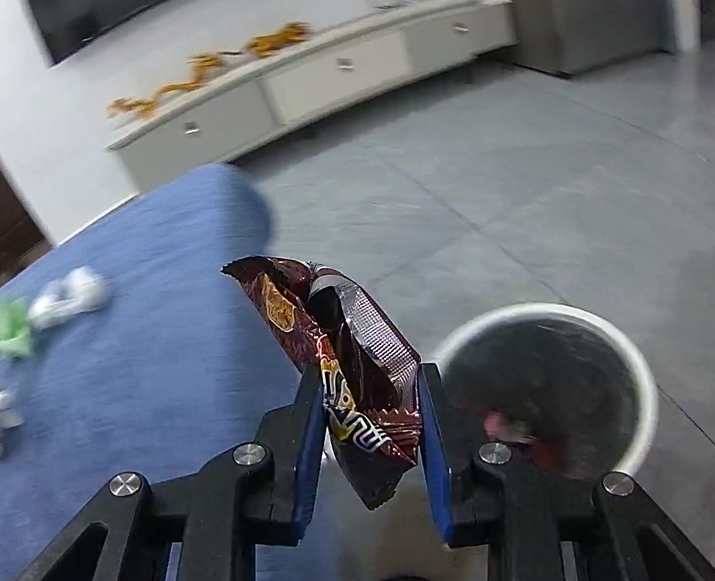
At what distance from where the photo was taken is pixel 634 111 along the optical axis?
1.198 metres

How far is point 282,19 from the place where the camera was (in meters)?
1.481

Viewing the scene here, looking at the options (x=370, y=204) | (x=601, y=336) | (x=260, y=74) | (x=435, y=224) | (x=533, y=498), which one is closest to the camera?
(x=533, y=498)

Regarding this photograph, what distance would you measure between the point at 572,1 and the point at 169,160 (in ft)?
5.897

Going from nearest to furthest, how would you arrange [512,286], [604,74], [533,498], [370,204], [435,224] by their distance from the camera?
[533,498] < [512,286] < [435,224] < [370,204] < [604,74]

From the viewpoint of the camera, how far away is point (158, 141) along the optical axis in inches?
52.82

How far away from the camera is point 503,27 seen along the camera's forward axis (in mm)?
1566

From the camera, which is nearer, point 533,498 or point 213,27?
point 533,498

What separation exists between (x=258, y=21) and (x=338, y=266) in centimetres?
121.4

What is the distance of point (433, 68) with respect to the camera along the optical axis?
62.74 inches

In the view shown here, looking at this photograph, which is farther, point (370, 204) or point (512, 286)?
point (370, 204)

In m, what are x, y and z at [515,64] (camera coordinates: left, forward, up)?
(-0.801, 1.756, 1.140)

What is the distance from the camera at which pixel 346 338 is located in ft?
0.397

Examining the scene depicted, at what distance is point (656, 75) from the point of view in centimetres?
139.0

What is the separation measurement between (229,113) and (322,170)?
42.6 centimetres

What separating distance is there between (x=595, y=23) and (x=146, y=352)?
6.772 ft

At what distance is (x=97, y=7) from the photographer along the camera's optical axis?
108.1 centimetres

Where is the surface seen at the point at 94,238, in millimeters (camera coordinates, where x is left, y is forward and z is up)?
(346, 459, 63)

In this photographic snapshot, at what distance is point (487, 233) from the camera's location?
38.25 inches

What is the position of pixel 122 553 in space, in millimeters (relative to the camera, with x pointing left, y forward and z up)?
(38, 49, -43)

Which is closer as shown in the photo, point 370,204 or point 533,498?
point 533,498

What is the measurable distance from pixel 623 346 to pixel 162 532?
457 millimetres

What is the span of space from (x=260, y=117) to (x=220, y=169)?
113.4cm
